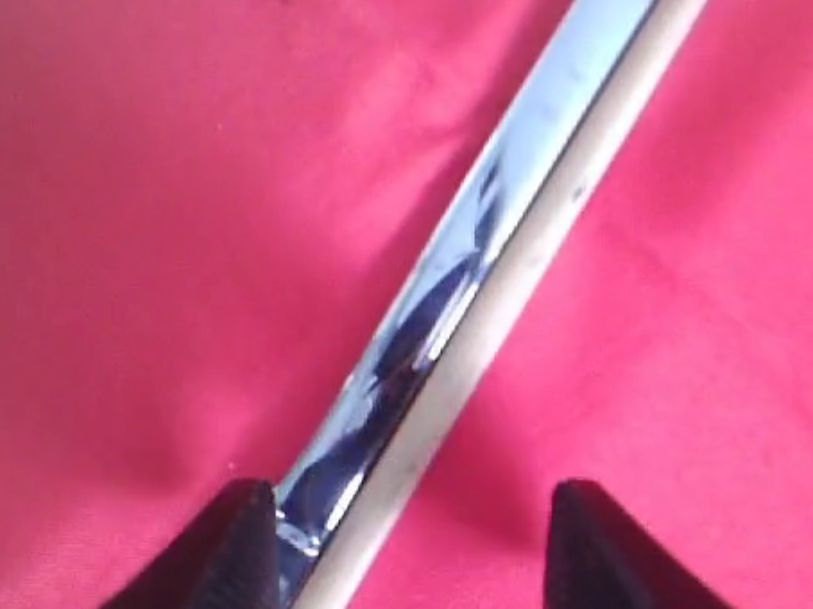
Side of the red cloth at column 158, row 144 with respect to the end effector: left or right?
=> Left.
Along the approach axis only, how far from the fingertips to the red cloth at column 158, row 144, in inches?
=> Roughly 1.4 in.
